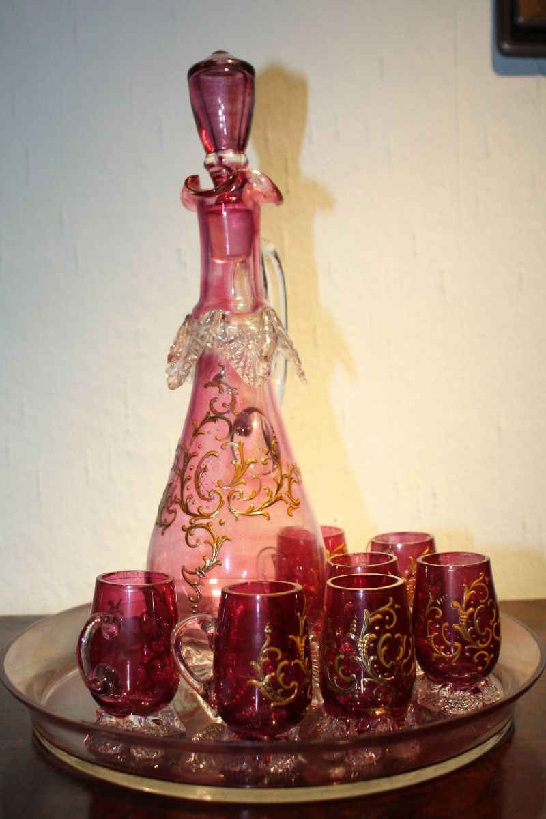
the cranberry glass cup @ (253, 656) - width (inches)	2.1
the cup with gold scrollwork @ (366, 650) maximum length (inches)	2.5
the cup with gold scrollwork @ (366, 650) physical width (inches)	1.5
